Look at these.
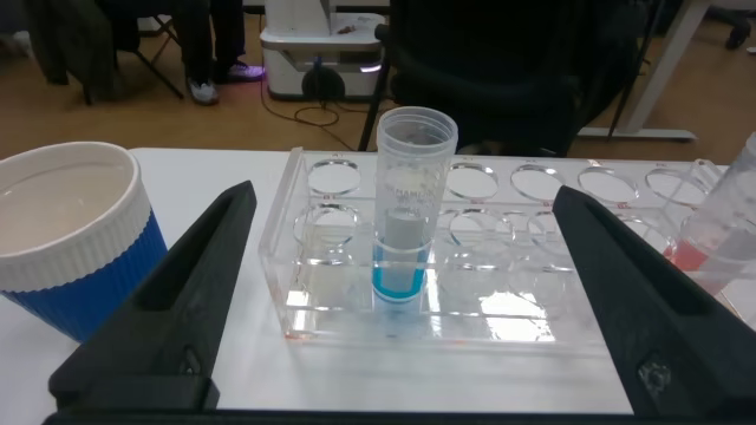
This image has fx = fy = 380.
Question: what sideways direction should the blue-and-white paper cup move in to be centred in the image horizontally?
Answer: right

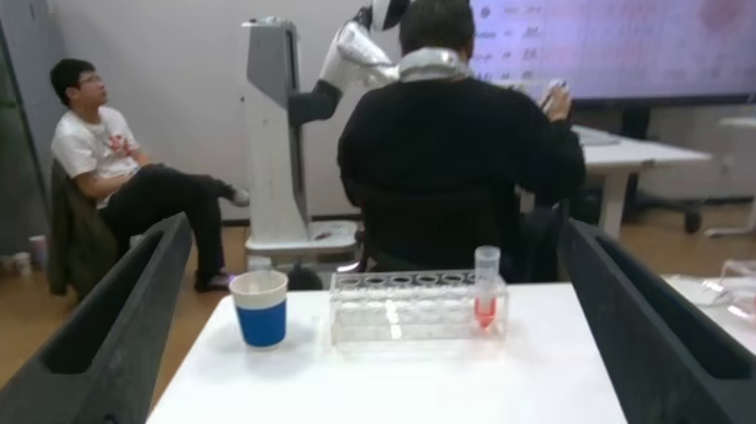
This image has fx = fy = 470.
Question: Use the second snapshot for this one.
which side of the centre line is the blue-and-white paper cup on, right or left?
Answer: left

